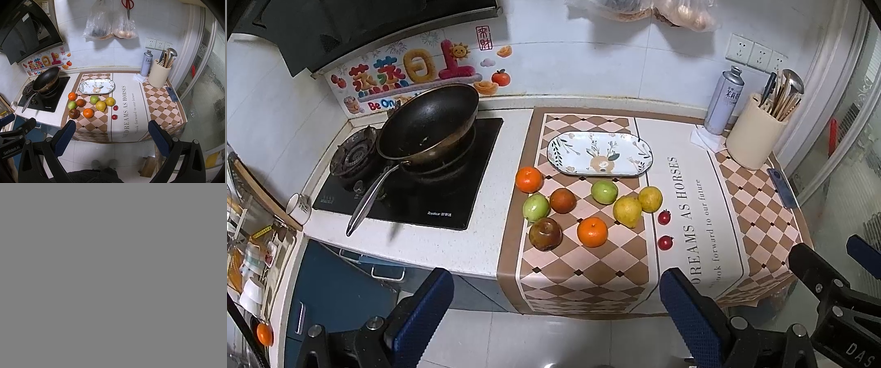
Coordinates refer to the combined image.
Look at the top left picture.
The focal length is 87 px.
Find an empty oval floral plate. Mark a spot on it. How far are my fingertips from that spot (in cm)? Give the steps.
Where the fingertips would meet: pixel (112, 119), depth: about 12.9 cm
Empty oval floral plate: pixel (97, 86), depth: about 67.4 cm
Forward = object depth - fingertip depth = 67.4 - 12.9 = 54.5 cm
Right of the fingertips: about -11.7 cm
Down from the fingertips: about -10.9 cm
Straight-line distance = sqrt(forward^2 + right^2 + down^2) = sqrt(54.5^2 + (-11.7)^2 + (-10.9)^2) = 56.8 cm
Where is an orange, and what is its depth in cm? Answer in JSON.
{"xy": [88, 113], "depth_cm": 48.8}
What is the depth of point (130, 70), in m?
0.801
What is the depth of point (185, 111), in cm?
57.4
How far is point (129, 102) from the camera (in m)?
0.577
